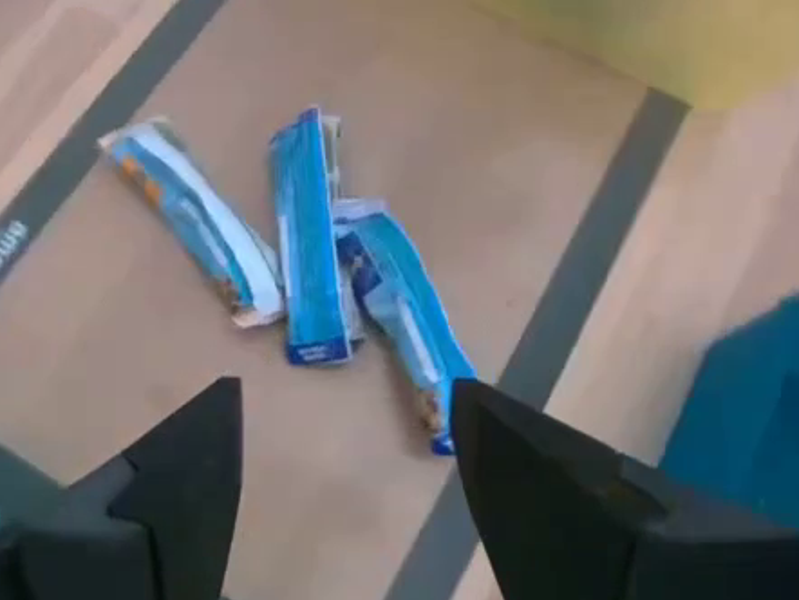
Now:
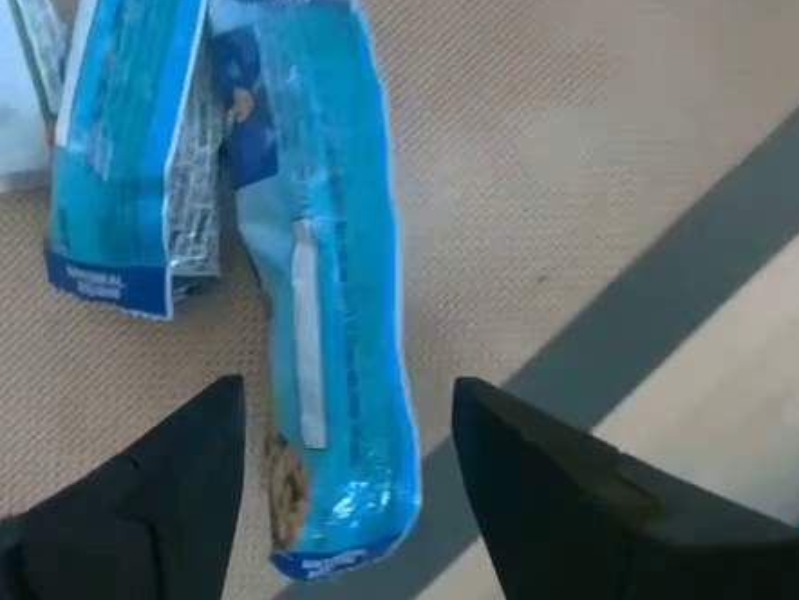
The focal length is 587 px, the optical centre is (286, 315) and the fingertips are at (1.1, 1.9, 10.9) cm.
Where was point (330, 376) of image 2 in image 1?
[432, 351]
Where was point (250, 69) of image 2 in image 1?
[357, 248]
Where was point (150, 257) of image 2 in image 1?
[337, 331]
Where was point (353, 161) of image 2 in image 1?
[410, 270]
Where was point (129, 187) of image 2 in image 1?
[323, 302]
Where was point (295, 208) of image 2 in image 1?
[394, 292]
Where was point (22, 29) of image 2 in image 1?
[264, 257]
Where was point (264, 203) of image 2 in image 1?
[379, 296]
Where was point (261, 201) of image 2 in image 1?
[377, 296]
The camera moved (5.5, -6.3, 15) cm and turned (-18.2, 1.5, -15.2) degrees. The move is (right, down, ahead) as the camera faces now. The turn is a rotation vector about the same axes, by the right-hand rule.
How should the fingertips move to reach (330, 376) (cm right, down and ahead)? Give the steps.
Match in image 1: (432, 351)
Lens distortion: small
Without the rotation = (432, 351) rotated by (18.2, -1.5, 15.2) degrees = (429, 200)
Parallax in y = 200 - 376 = -176 px
Pixels from centre = 200 - 315 = -115 px
Depth = (focal length * move down - pixels from centre * move ahead) / parallax = (587 * (-6.3) - (-115) * 15) / (-176) = (-3698.1 - (-1725)) / (-176) = -1973.1 / (-176) = 11.2 cm
Right of the camera = (x - centre x) * depth / focal length = (330 - 286) * 11.2 / 587 = 0.8 cm
Down from the camera = (y - centre y) * depth / focal length = (376 - 315) * 11.2 / 587 = 1.2 cm
Offset = (right, down, depth) - fingertips = (0.8, 1.2, 11.2) - (1.1, 1.9, 10.9) = (-0.3, -0.7, 0.3) cm
Is that point where the fingertips would close? maybe
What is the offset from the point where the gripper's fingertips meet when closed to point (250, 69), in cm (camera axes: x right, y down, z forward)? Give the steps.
Match in image 1: (357, 248)
Lens distortion: small
Without the rotation = (357, 248) rotated by (18.2, -1.5, 15.2) degrees = (389, 70)
Parallax in x = 389 - 250 = 139 px
Pixels from centre = 389 - 286 = 103 px
Depth = (focal length * move right - pixels from centre * move ahead) / parallax = (587 * 5.5 - 103 * 15) / 139 = (3228.5 - 1545) / 139 = 1683.5 / 139 = 12.1 cm
Right of the camera = (x - centre x) * depth / focal length = (250 - 286) * 12.1 / 587 = -0.7 cm
Down from the camera = (y - centre y) * depth / focal length = (69 - 315) * 12.1 / 587 = -5.1 cm
Offset = (right, down, depth) - fingertips = (-0.7, -5.1, 12.1) - (1.1, 1.9, 10.9) = (-1.8, -7.0, 1.2) cm
Is that point where the fingertips would close? no
